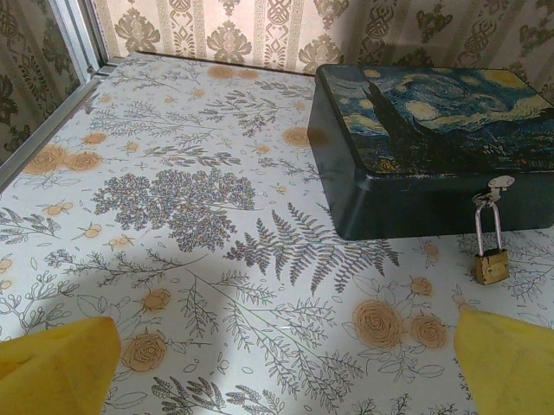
The way the dark blue painted box at (433, 130) must go, vertically in the frame, to land at the small brass padlock at (491, 264) is down.
On the horizontal axis of the image, the gripper is positioned relative to the small brass padlock at (491, 264) on the left.
On the horizontal axis of the image, the gripper is positioned relative to the dark blue painted box at (433, 130) on the left.
